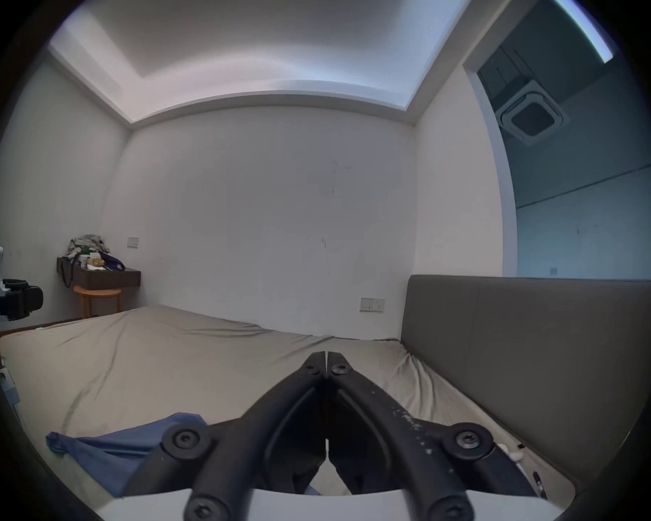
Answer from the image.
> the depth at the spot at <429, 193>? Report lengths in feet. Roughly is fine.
Approx. 4 feet.
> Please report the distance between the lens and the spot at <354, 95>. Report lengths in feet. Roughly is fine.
Approx. 4 feet.
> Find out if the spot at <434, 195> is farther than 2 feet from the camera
Yes.
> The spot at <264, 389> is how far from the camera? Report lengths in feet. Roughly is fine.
Approx. 2 feet.
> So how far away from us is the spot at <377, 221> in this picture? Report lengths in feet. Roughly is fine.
Approx. 5 feet.
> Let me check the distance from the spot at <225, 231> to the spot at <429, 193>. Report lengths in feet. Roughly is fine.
Approx. 5 feet.
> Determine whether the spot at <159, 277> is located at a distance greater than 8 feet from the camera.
No.
